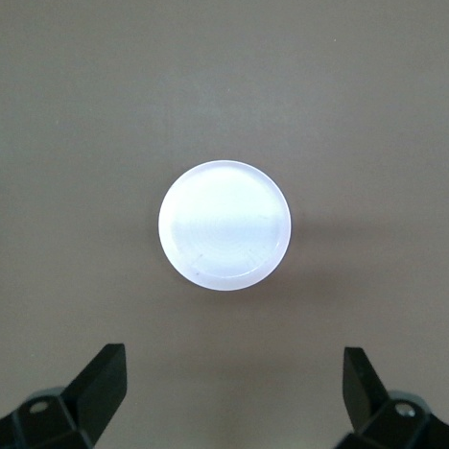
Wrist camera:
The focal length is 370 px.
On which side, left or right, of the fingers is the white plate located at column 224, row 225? Left.
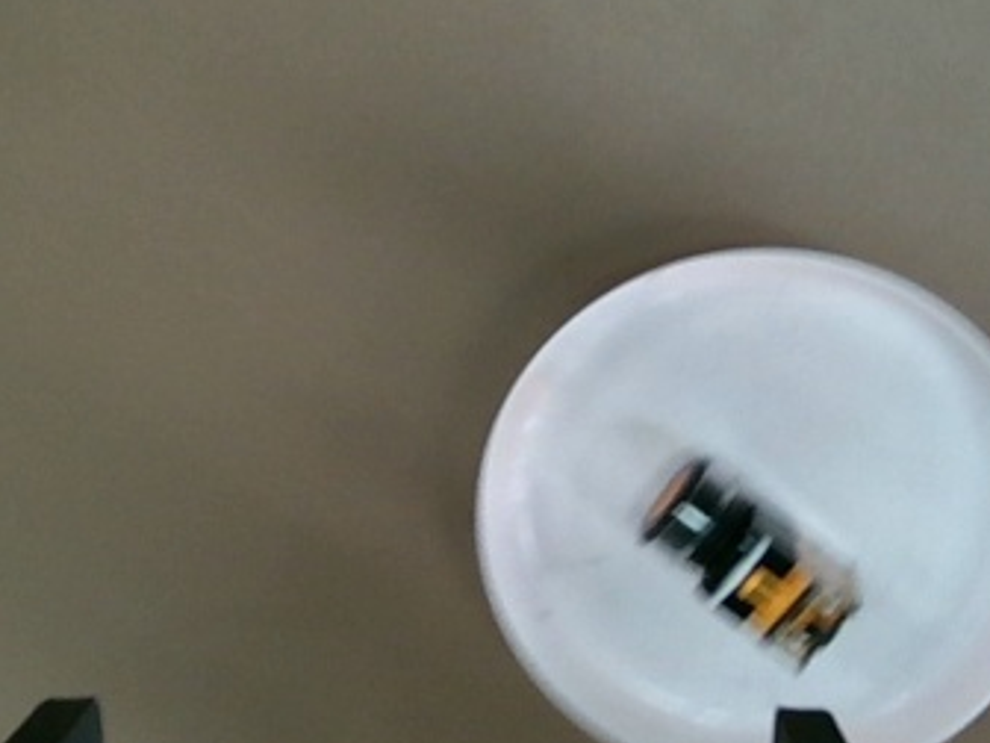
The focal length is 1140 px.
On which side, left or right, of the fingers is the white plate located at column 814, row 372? Right.
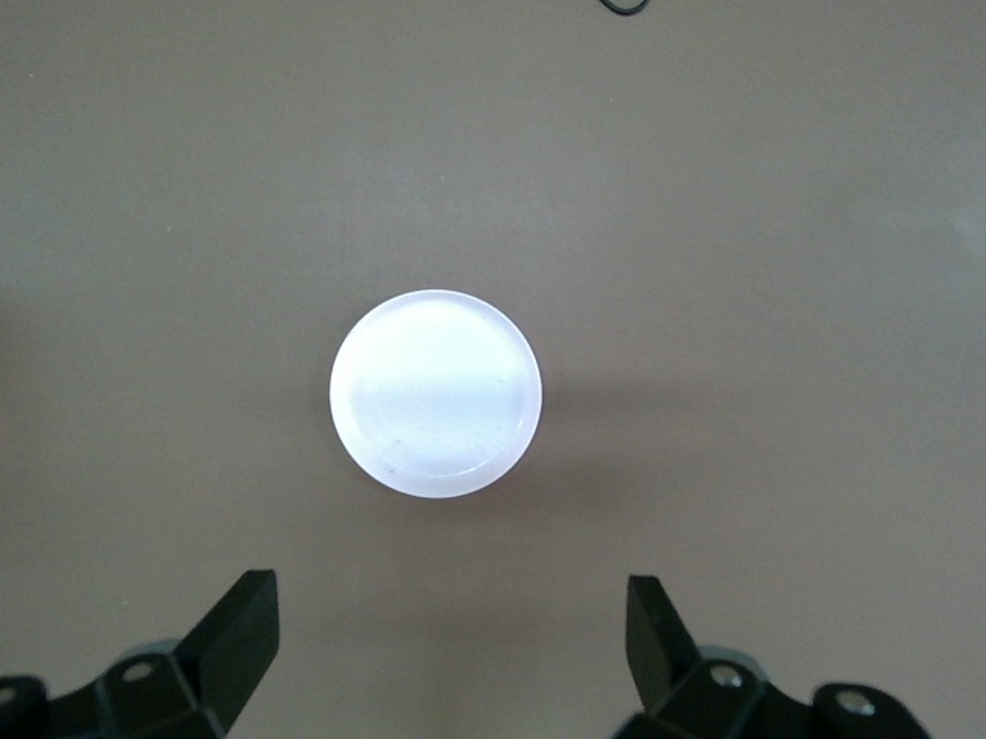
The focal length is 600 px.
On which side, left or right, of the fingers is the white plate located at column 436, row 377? Left.
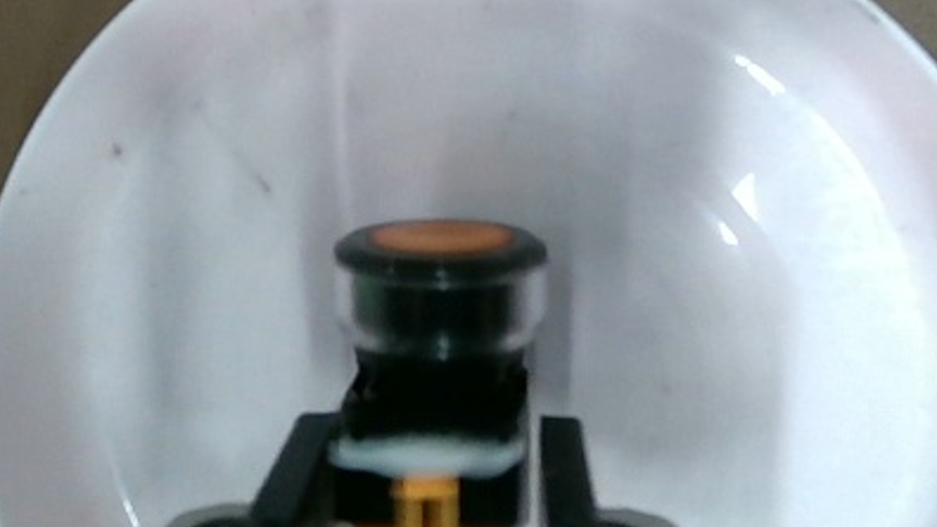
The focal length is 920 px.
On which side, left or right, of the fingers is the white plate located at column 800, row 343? Right.
